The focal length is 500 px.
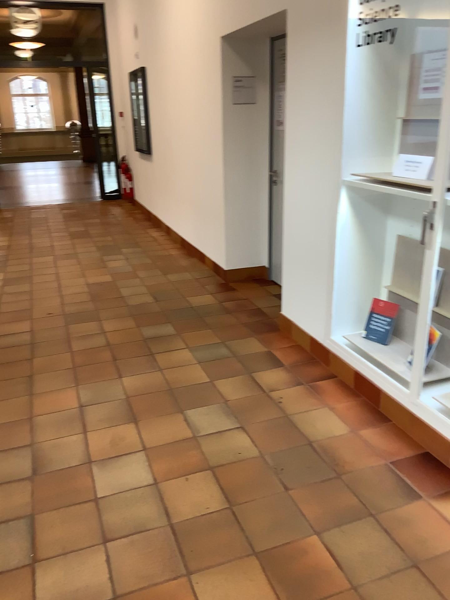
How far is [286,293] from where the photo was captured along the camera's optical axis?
11.9ft

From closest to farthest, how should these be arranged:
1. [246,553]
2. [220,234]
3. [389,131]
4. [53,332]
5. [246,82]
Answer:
1. [246,553]
2. [389,131]
3. [53,332]
4. [246,82]
5. [220,234]

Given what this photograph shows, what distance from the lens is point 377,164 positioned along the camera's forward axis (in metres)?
2.80

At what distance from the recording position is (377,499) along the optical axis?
204 centimetres

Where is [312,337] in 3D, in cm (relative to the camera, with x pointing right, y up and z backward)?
(60, -30, -343)

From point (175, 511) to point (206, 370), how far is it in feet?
3.87

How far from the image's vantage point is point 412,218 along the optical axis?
2854 mm

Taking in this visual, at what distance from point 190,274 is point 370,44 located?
2864 millimetres

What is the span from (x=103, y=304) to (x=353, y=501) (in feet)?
9.02

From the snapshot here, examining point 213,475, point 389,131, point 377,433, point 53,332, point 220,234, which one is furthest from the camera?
point 220,234

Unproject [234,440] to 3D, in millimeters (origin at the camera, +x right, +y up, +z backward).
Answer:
(51, -721, -2438)

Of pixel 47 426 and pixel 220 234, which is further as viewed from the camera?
pixel 220 234

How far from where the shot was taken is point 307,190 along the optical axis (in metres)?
3.19

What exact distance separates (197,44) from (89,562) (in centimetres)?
465

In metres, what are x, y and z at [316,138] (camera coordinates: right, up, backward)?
(0.56, 0.94, -3.02)

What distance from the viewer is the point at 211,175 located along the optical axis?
4.95 m

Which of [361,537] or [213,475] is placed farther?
[213,475]

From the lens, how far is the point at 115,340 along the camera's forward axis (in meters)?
3.53

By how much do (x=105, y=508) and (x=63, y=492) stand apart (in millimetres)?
224

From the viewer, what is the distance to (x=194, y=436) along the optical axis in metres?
2.47

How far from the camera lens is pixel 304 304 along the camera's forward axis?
340 cm

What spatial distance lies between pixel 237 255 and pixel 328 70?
2192mm
